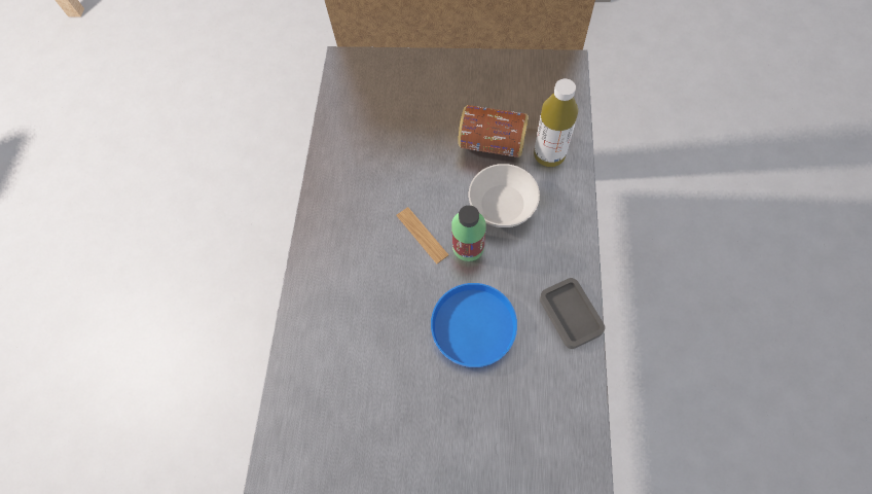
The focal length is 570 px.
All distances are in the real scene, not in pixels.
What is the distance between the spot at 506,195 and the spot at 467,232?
15 cm
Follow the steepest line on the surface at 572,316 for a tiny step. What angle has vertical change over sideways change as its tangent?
0 deg
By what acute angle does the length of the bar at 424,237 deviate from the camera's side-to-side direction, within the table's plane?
53 deg
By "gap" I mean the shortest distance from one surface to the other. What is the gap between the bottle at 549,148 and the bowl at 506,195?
5 cm
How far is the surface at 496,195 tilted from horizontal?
0 deg
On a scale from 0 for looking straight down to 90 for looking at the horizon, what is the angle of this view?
25 deg
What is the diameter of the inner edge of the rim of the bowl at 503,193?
11 cm
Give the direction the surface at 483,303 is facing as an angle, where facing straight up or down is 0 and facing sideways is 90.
0 deg
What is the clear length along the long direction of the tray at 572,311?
8 cm
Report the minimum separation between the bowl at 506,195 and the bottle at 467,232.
1 cm
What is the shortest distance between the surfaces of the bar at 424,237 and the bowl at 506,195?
8 cm
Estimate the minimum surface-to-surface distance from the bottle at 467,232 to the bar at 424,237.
1 cm
